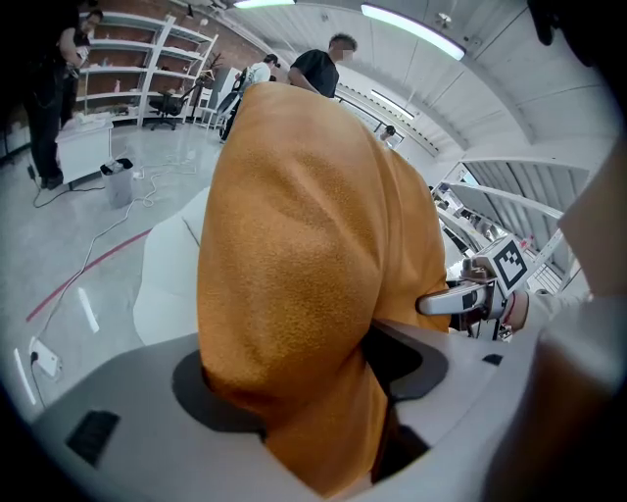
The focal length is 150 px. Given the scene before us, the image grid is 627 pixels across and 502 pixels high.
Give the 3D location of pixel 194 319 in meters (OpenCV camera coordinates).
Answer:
(-0.331, 0.192, 0.322)

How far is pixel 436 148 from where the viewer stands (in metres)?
3.438

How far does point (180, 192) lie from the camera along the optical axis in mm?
944

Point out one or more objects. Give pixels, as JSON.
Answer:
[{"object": "orange pillow", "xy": [303, 246]}]

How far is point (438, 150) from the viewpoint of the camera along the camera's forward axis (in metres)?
3.452

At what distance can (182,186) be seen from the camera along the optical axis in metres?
0.994

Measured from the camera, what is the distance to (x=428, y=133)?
3036 mm

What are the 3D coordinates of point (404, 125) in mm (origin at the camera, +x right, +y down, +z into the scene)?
(2913, -4020, 3501)

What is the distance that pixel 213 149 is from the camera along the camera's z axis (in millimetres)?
1762

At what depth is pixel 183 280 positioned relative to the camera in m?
0.372

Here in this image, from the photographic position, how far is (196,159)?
1.369 metres
